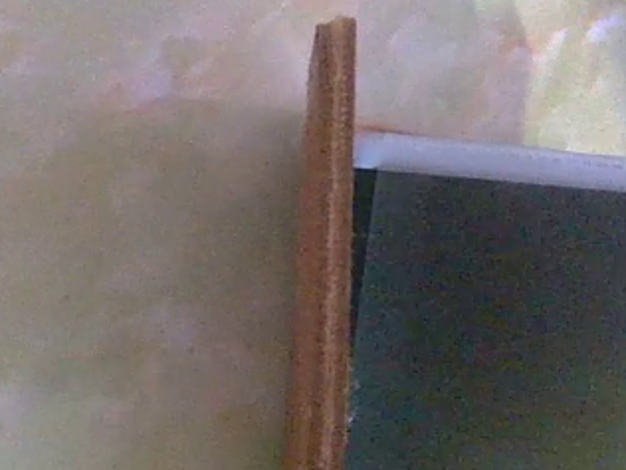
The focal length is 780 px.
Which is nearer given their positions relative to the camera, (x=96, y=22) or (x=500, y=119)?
(x=96, y=22)

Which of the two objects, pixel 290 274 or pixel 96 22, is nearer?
pixel 96 22

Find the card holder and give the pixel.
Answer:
(317, 340)

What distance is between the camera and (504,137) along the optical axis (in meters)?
0.176

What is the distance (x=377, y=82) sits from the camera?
5.87 inches

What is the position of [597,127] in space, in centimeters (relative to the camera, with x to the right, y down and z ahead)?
(7.2, -2.7, 19.9)

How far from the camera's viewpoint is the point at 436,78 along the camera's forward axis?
159 mm

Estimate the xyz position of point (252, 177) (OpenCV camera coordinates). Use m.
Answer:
(-0.010, -0.010, 0.134)

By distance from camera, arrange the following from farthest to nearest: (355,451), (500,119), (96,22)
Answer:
(500,119) > (355,451) > (96,22)

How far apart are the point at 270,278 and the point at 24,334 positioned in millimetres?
44

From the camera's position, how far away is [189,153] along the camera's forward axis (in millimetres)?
126

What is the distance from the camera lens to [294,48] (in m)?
0.136

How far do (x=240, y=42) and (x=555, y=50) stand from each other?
8.7cm

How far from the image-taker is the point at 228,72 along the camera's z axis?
0.422 ft

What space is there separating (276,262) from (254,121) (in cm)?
2.5

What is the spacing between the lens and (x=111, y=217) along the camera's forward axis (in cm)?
11.9

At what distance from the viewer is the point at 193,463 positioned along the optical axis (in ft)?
0.440

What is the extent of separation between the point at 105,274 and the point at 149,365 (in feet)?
0.057
